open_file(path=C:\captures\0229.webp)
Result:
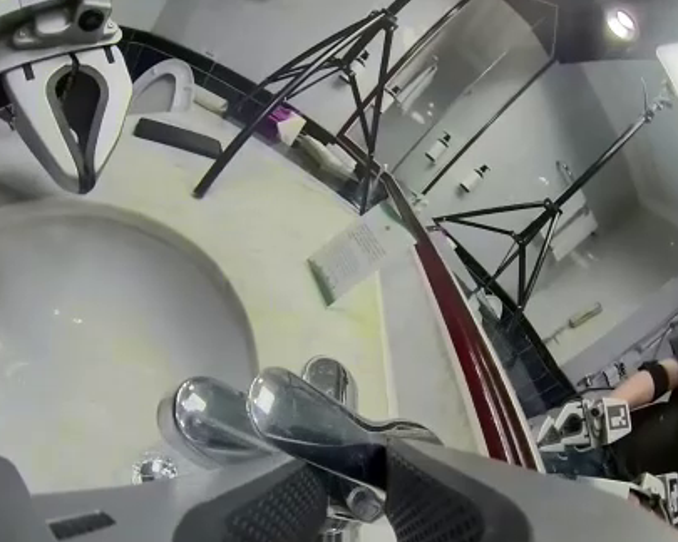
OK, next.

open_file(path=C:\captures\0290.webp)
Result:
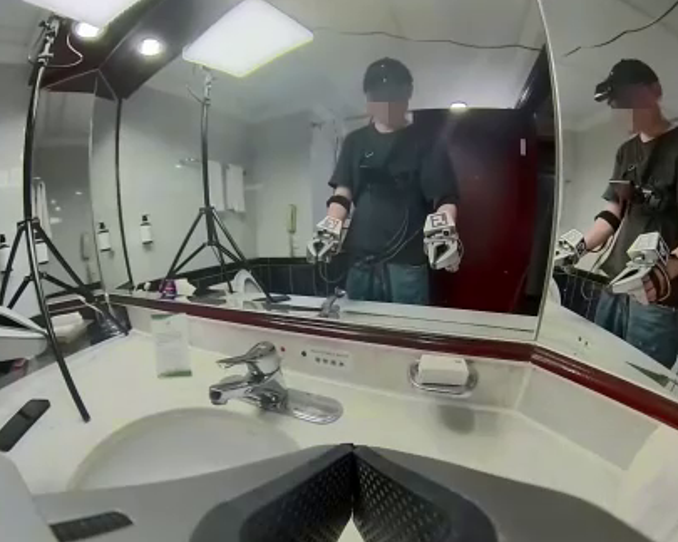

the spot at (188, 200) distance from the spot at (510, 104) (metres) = 2.138
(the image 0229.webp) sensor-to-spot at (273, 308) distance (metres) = 0.277
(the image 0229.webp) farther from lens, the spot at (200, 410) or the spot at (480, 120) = spot at (480, 120)
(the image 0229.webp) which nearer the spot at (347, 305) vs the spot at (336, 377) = spot at (336, 377)
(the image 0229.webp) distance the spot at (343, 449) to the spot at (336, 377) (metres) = 0.163
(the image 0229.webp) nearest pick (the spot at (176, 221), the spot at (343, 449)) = spot at (343, 449)
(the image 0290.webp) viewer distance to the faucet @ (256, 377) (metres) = 0.383
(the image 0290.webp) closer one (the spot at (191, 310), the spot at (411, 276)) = spot at (191, 310)
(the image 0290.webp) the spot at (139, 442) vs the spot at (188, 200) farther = spot at (188, 200)
